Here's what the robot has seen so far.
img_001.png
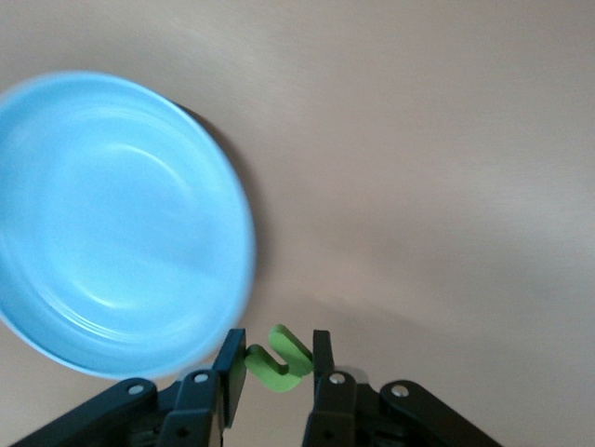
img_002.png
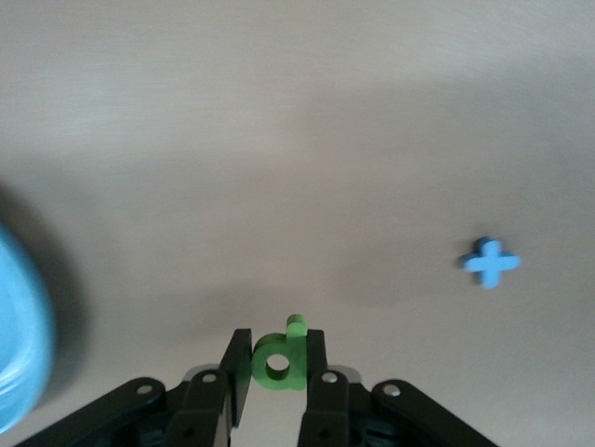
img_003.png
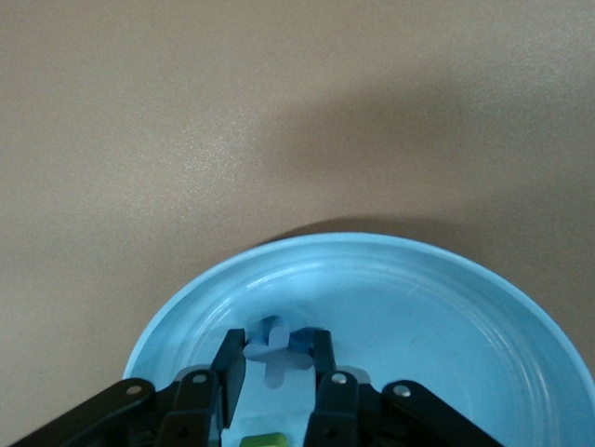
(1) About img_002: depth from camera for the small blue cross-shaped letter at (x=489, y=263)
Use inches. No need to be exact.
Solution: 8
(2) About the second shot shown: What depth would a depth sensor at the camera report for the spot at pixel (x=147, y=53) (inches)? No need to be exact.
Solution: 7
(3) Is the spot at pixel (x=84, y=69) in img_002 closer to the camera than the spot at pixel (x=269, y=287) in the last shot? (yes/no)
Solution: No.
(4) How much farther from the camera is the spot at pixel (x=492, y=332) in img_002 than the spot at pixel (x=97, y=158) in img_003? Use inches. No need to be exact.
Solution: 3
